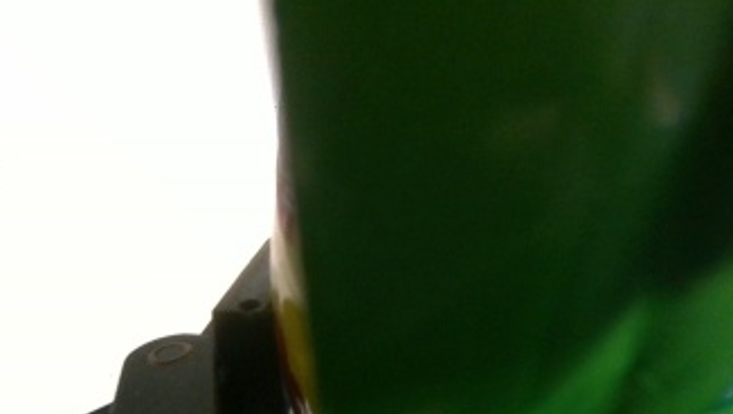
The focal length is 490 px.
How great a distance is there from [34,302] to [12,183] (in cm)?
4.1

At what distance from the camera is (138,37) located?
20.6 cm

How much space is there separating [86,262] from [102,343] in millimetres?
34

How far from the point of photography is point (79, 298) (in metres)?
0.19

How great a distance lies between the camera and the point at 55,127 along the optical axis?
176 mm

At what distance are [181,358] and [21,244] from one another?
0.13 meters

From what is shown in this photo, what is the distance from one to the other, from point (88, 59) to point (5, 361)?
0.11 metres

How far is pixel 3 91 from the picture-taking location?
15.8cm

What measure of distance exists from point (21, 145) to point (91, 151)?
0.03 meters

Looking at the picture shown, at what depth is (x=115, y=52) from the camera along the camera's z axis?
197 mm

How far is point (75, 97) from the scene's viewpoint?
18.2 centimetres

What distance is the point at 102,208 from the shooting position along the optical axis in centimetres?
19.5

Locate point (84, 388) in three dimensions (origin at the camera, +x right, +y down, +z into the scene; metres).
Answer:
(-0.107, 0.069, 0.193)

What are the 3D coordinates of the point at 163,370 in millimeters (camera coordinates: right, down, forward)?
(-27, 22, 67)

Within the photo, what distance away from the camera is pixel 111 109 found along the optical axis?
0.20m

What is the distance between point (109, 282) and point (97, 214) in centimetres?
2.7

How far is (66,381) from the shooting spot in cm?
18.5

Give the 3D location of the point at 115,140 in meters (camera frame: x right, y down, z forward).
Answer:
(-0.097, -0.026, 0.199)
